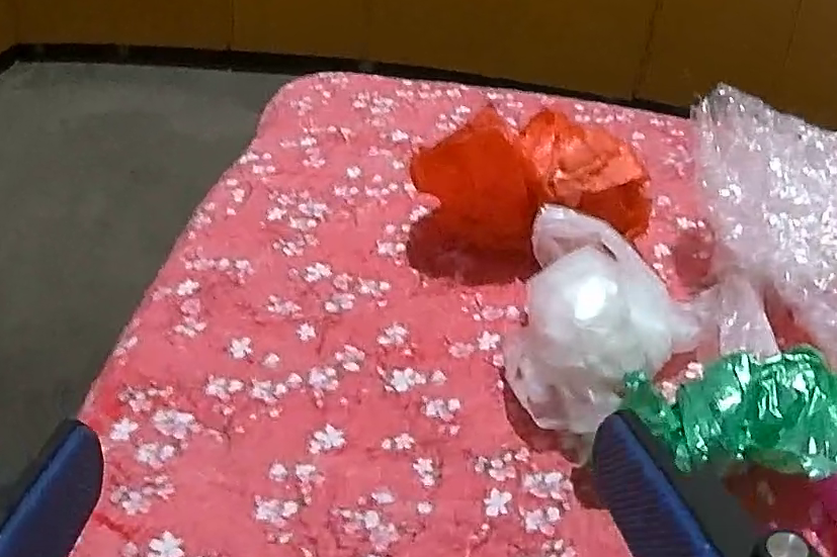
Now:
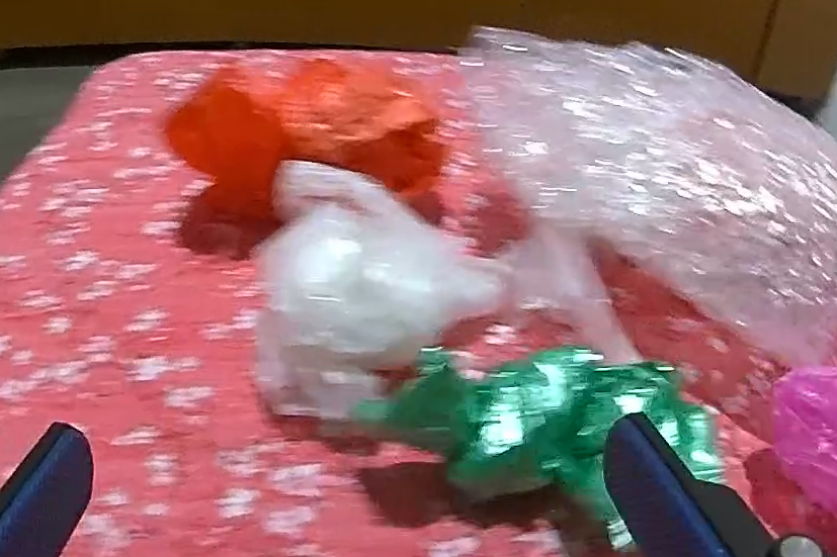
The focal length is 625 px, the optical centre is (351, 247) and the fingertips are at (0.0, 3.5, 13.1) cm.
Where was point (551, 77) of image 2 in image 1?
[762, 139]
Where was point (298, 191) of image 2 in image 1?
[552, 232]
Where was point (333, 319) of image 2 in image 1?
[601, 348]
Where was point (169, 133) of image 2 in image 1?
[424, 165]
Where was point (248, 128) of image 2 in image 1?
[504, 170]
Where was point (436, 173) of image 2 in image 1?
[644, 224]
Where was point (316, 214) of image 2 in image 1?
[576, 255]
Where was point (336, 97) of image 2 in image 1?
[572, 149]
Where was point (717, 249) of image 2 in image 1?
out of view
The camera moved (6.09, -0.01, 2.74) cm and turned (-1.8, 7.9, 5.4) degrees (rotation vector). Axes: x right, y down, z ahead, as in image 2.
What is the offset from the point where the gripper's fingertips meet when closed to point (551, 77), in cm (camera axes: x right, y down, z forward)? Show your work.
Match in image 1: (762, 139)
Lens distortion: too large to triangulate
Depth ≈ 22.9 cm
Right of the camera ≈ 7.8 cm
Down from the camera ≈ -6.7 cm
Offset = (right, down, depth) - fingertips = (7.8, -6.7, 22.9) - (0.0, 3.5, 13.1) = (7.8, -10.2, 9.8) cm
Between the fingers? no
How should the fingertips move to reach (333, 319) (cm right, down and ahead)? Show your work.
Match in image 1: (601, 348)
Lens distortion: too large to triangulate
Depth ≈ 17.2 cm
Right of the camera = (x - centre x) * depth / focal length = (333 - 351) * 17.2 / 625 = -0.5 cm
Down from the camera = (y - centre y) * depth / focal length = (319 - 247) * 17.2 / 625 = 2.0 cm
Offset = (right, down, depth) - fingertips = (-0.5, 2.0, 17.2) - (0.0, 3.5, 13.1) = (-0.5, -1.5, 4.1) cm
Between the fingers? no
